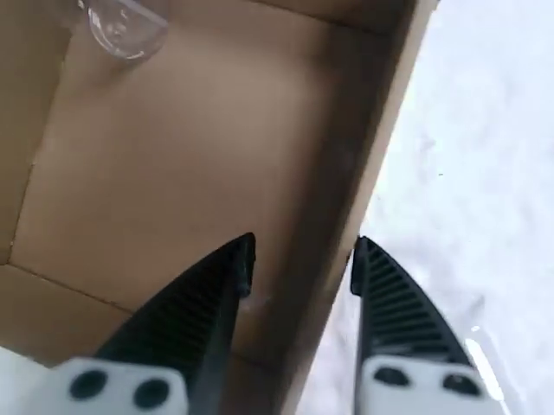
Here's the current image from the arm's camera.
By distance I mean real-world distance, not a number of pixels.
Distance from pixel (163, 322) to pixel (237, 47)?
0.159 m
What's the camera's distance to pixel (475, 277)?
0.177 m
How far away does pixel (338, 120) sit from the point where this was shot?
0.200 m
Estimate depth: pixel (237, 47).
0.207 m
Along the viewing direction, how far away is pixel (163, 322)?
0.095 m
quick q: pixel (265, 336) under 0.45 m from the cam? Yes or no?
yes
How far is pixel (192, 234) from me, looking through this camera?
0.212 m
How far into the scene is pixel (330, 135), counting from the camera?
0.201 m
